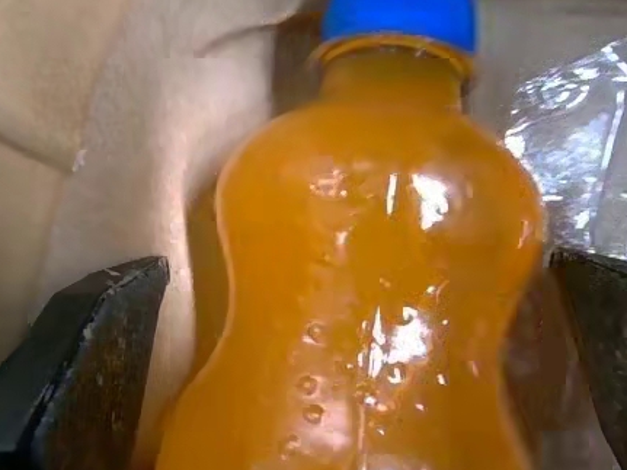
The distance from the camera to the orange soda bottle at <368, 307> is eighty-three millimetres.
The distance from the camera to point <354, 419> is seventy-eight millimetres.
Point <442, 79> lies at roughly ninety-six millimetres from the camera.
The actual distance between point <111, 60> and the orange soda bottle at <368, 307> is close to fifty-nine millimetres.
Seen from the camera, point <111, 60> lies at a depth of ninety-five millimetres.
